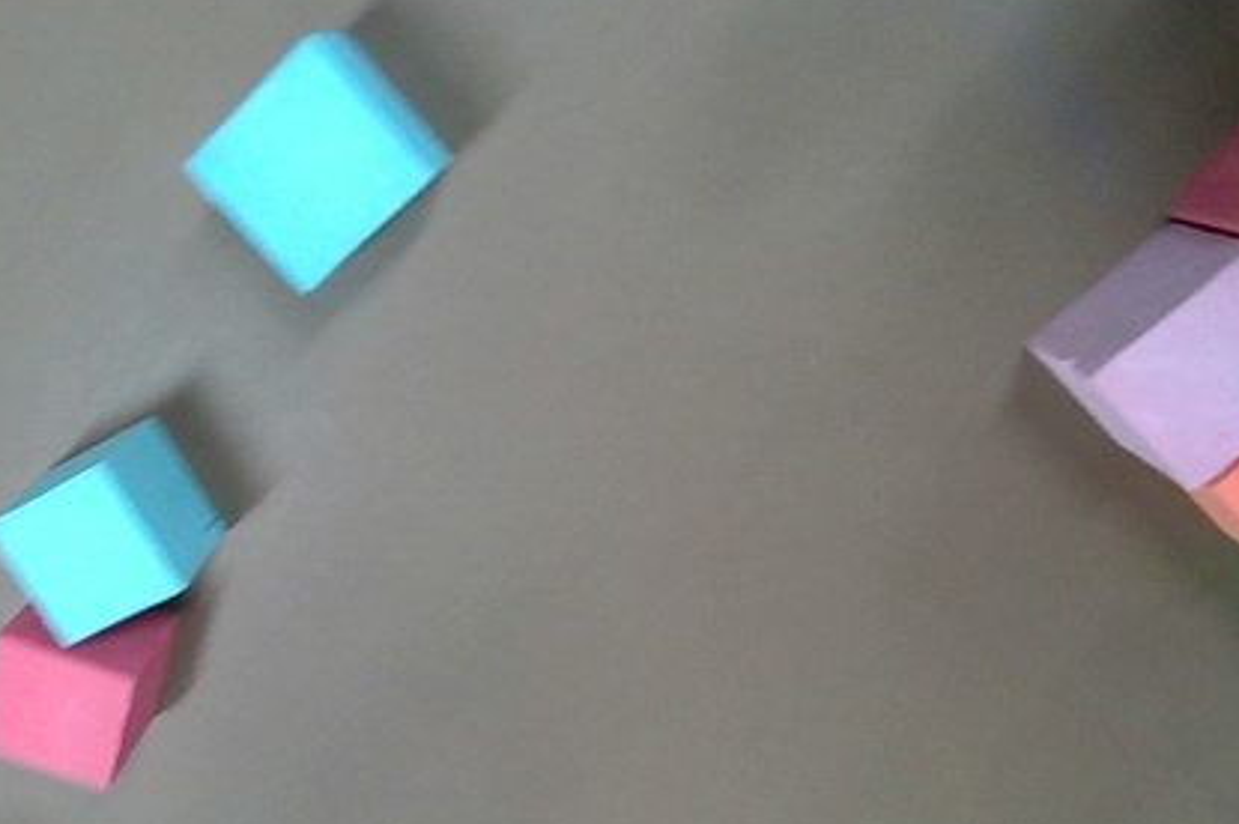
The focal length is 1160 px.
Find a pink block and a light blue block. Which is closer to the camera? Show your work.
Pink block: at (67, 712), depth ≈ 48.4 cm
Light blue block: at (323, 150), depth ≈ 38.2 cm
Depths: 38.2 < 48.4
Closer to the camera: light blue block
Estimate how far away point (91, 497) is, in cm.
43.9
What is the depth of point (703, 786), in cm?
54.0
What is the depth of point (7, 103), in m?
0.441
